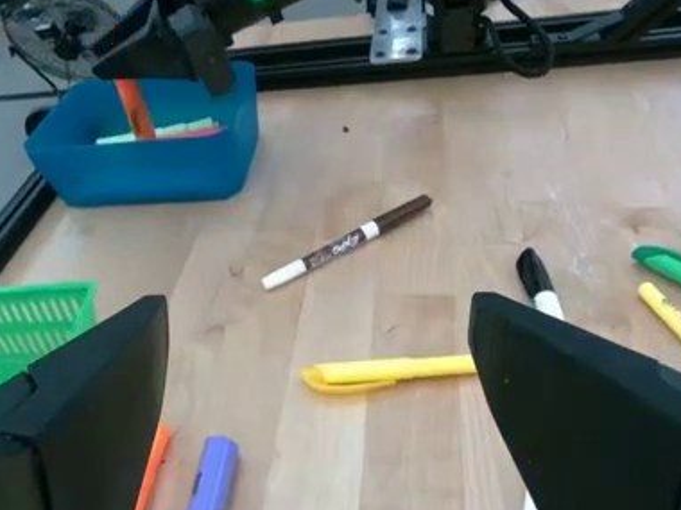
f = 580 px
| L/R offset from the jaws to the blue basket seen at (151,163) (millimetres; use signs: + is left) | 96 |
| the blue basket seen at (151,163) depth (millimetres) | 451 |
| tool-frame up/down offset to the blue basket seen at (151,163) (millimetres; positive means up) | -62 |
